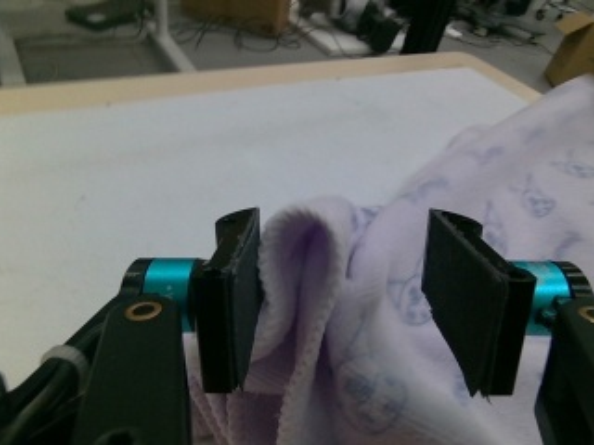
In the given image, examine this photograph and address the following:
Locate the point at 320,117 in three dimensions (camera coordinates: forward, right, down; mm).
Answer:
(318, 19, -83)

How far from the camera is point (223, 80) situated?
36.0cm

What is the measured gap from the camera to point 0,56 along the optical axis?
139.9 cm

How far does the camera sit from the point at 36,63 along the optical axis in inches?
59.84

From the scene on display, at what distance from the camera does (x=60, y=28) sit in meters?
1.760

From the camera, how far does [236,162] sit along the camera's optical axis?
10.17 inches

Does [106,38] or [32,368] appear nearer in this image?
[32,368]

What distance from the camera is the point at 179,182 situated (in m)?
0.236

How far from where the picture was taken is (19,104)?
277mm

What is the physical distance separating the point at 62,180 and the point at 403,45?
4.172ft

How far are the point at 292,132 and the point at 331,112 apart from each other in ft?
0.169

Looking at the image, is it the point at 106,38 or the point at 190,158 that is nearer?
the point at 190,158

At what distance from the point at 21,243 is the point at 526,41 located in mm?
3587

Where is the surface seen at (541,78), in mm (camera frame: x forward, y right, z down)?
(2410, 1490, -878)

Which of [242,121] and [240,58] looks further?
[240,58]

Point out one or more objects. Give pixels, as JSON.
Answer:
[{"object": "lilac garment", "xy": [310, 279]}]

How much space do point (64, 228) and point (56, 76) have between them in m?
1.590

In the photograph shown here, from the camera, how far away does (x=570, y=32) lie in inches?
89.94
